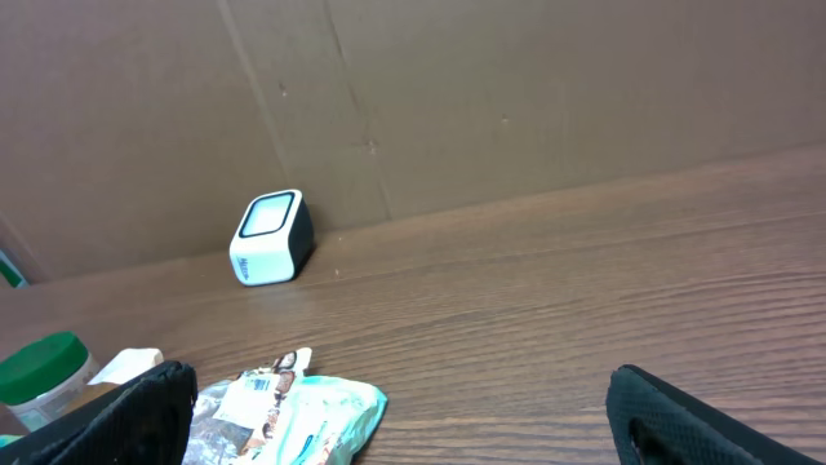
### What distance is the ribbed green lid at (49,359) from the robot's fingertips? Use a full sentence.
The gap between the jaw tips and the ribbed green lid at (49,359) is about 0.418 m.

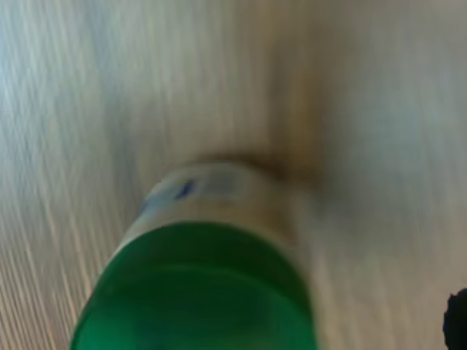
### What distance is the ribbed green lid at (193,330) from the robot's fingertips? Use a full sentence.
The gap between the jaw tips and the ribbed green lid at (193,330) is about 0.021 m.

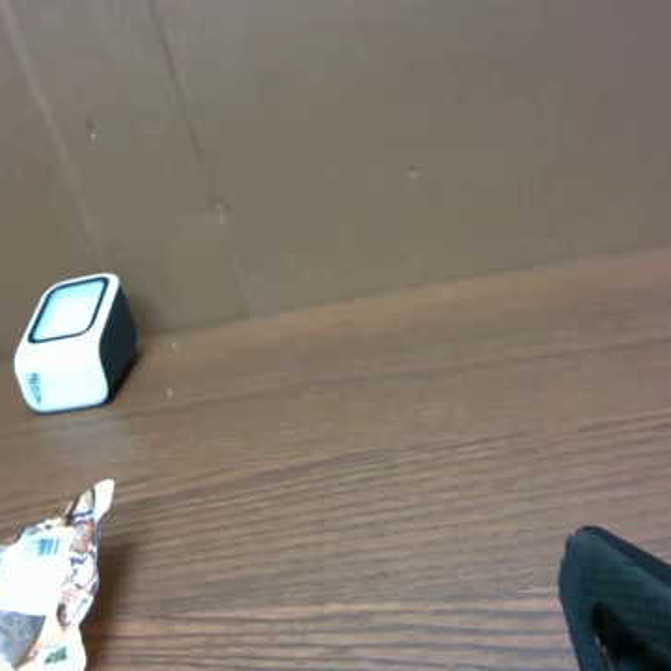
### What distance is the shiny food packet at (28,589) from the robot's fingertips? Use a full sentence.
The gap between the jaw tips and the shiny food packet at (28,589) is about 0.293 m.

